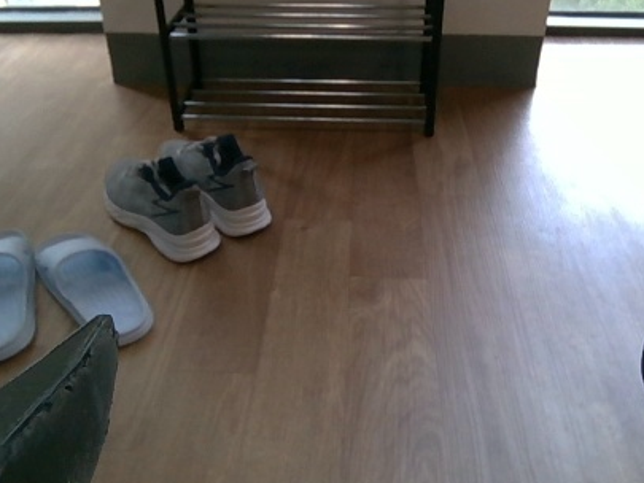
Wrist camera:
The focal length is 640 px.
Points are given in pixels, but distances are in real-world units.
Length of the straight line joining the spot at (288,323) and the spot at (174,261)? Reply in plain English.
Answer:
Straight-line distance, the spot at (288,323) to the spot at (174,261): 0.217 metres.
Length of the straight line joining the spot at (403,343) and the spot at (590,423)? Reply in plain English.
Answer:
Straight-line distance, the spot at (403,343) to the spot at (590,423): 0.228 metres.
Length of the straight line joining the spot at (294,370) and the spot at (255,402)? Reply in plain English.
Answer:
Straight-line distance, the spot at (294,370) to the spot at (255,402): 0.062 metres.
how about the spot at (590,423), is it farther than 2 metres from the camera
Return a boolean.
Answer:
False
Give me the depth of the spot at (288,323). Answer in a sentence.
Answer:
The photo places the spot at (288,323) at a depth of 0.830 metres.
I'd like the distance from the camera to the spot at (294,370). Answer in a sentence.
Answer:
The spot at (294,370) has a depth from the camera of 0.768 metres.
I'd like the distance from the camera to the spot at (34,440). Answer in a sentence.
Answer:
In this image, the depth of the spot at (34,440) is roughly 0.076 metres.
